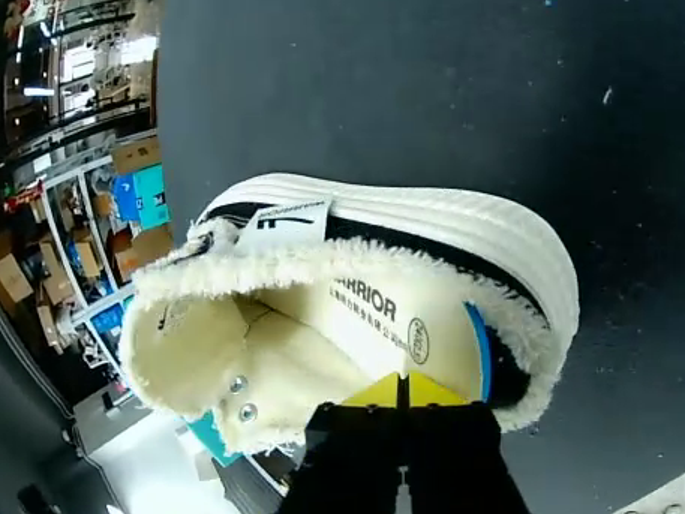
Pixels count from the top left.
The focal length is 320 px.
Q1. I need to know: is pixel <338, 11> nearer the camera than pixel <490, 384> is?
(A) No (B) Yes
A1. A

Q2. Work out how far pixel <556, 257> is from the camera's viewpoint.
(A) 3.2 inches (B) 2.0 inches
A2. A

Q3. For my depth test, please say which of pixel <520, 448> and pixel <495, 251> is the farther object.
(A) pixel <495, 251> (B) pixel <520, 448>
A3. B

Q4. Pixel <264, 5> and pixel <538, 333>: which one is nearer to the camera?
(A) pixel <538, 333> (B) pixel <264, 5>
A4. A

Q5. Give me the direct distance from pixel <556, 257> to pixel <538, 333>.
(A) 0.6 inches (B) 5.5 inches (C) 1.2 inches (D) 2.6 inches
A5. C

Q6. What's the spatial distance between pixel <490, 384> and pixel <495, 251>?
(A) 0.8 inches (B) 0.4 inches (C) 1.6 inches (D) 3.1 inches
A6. C

